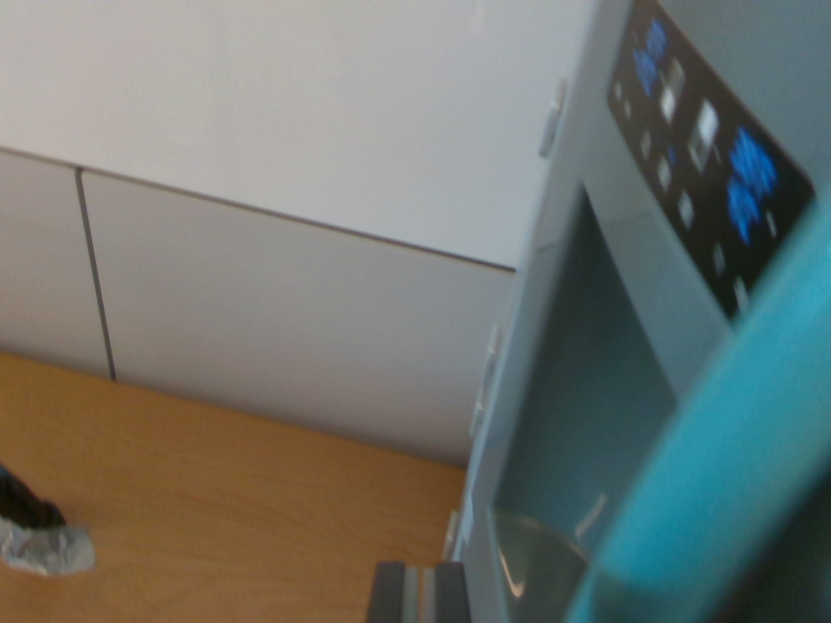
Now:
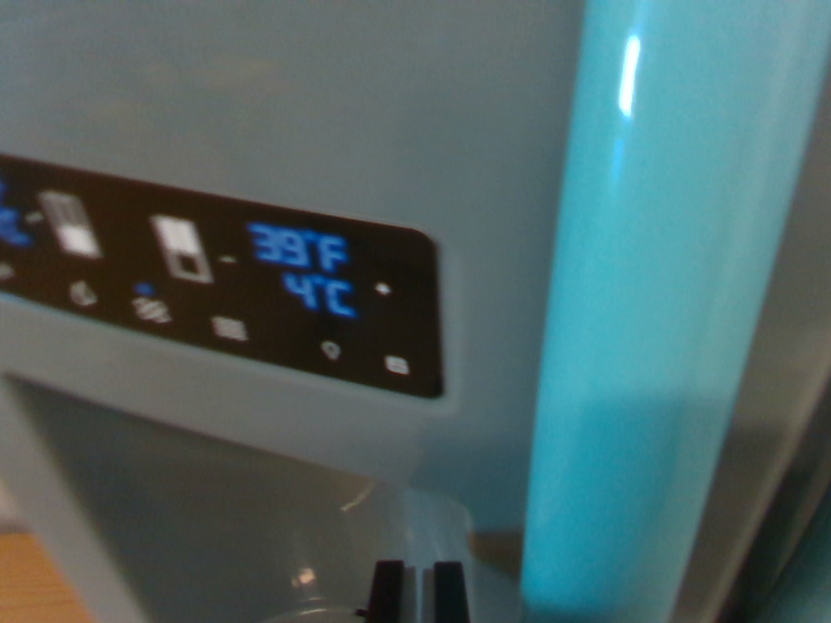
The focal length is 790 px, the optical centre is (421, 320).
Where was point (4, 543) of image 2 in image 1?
[229, 405]
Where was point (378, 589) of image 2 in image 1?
on the gripper
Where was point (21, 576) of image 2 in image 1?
[241, 435]
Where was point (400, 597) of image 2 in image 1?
on the gripper
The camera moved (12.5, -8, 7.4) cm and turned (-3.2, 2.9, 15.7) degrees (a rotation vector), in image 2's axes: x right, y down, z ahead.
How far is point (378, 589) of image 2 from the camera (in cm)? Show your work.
Same point in image 1: it moves with the camera, so can't triangulate
Estimated depth ≈ 13.0 cm
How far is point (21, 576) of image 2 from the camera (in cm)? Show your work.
Same point in image 1: (241, 435)
Lens distortion: small
With the camera's turn undone = (241, 435) rotated by (3.2, -2.9, -15.7) degrees = (233, 442)
Shift in x = 233 − 21 = 212 px
Pixels from centre = 233 − 421 = -188 px
Depth = (focal length × move right − pixels from centre × move ahead) ÷ shift = (790 × 12.5 − (-188) × 7.4) ÷ 212 = (9875 − (-1391.2)) ÷ 212 = 11266.2 ÷ 212 = 53.1 cm
